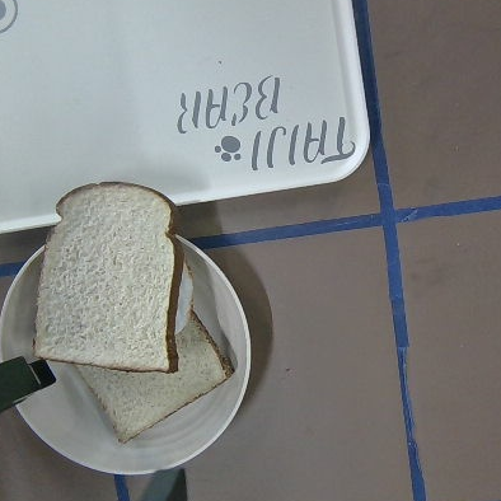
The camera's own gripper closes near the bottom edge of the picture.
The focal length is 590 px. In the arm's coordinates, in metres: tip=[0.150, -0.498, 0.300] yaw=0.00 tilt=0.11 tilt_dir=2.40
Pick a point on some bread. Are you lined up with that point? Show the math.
Bread: at (115, 252)
Where the gripper would land: (367, 324)
Gap right in the picture: about -0.181 m
Gap up in the picture: about 0.060 m
Picture right, in the arm's axes = (cos(yaw), sin(yaw)) = (cos(0.00), sin(0.00)) = (1.000, 0.000)
Picture up, in the arm's axes = (-sin(yaw), cos(yaw)) = (0.000, 1.000)
Move = gap right * picture right + gap up * picture up = -0.181 * (1.000, 0.000) + 0.060 * (0.000, 1.000) = (-0.181, 0.060) m
New position = tip + move = (0.150, -0.498) + (-0.181, 0.060) = (-0.031, -0.438) m
Distance to move = sqrt((-0.181)^2 + 0.060^2) = 0.191 m
Lined up (within 0.02 m)? 0.191 >= 0.02, so no
